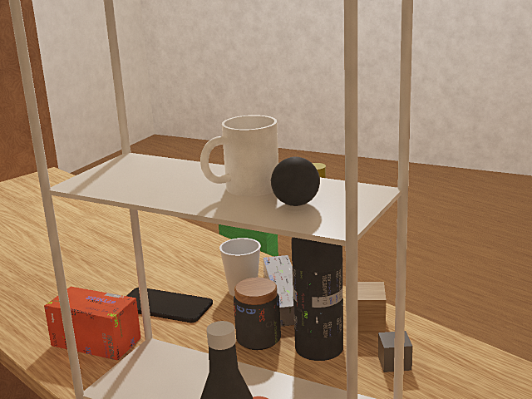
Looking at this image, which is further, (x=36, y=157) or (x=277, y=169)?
(x=36, y=157)

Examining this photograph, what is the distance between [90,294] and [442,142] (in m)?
3.505

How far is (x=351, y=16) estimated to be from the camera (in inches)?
26.09

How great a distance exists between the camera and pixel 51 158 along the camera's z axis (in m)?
2.059

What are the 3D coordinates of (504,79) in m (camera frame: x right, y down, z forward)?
(1.336, -0.672, 4.096)

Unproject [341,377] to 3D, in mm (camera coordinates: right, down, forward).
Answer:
(110, 262, 1075)

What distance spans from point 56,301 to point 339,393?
1.564 feet

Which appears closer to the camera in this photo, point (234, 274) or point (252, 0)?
point (234, 274)

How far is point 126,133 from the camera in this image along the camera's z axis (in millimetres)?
1062

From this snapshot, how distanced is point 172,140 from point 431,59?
1.923 m

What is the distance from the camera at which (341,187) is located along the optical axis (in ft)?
2.950

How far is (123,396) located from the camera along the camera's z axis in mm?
1046

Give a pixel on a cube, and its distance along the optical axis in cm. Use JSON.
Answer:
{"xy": [371, 307], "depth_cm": 116.6}

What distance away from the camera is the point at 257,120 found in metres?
0.915

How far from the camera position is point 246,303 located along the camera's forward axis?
112.4cm

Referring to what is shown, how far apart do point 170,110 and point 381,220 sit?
2.130 m

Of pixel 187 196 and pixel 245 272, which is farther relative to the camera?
pixel 245 272

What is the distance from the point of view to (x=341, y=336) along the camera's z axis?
3.689 ft
